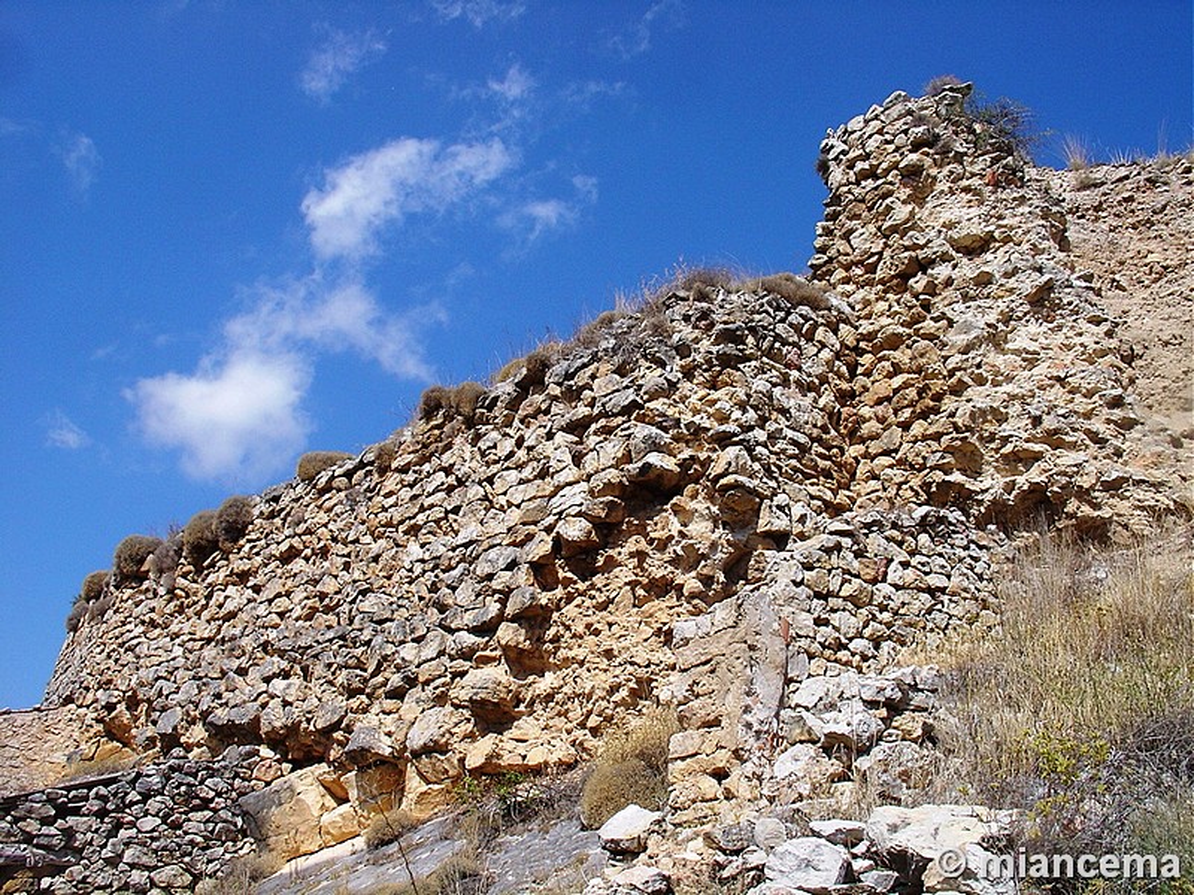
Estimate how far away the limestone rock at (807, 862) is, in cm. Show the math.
Edges: (767, 855), (850, 879)
Real span ~ 38.8 cm
Span in pixels = sqrt((850 - 767)**2 + (879 - 855)**2) = 86 px
Focal length ~ 1030 px
Depth = focal length * real span / span in pixels = 1030 * 38.8 / 86 = 464.7 cm
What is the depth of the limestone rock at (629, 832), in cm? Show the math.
Edges: (597, 830), (651, 829)
Real span ~ 32.5 cm
Span in pixels = sqrt((651 - 597)**2 + (830 - 829)**2) = 54 px
Depth = focal length * real span / span in pixels = 1030 * 32.5 / 54 = 619.9 cm
